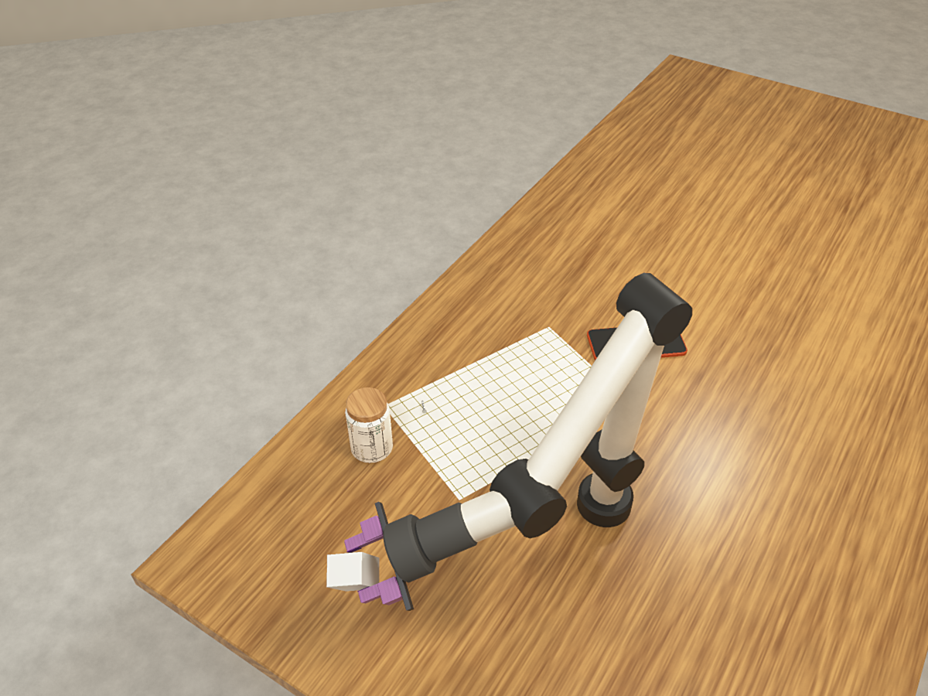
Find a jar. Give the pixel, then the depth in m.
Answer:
(369, 424), 1.214 m

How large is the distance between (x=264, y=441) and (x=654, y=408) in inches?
43.08

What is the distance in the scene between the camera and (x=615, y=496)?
1167 mm

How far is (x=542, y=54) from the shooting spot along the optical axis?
3590 mm

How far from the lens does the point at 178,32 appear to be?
3.764m

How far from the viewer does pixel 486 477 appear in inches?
49.42

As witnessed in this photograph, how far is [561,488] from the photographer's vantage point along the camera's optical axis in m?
1.241

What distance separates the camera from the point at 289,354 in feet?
7.594

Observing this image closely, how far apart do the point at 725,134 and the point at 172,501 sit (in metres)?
1.515

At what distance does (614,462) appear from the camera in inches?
43.72

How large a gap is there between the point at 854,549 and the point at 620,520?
31.7 cm

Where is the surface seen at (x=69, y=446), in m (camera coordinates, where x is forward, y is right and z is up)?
(2.090, -0.960, -0.240)

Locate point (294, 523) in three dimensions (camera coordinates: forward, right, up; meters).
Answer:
(1.200, -0.237, -0.246)

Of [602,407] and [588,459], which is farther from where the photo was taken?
[588,459]

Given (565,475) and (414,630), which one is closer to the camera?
(565,475)

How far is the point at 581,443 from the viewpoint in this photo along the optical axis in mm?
925

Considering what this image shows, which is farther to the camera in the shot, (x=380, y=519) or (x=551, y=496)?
(x=380, y=519)

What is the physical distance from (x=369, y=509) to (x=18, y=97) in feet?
9.618
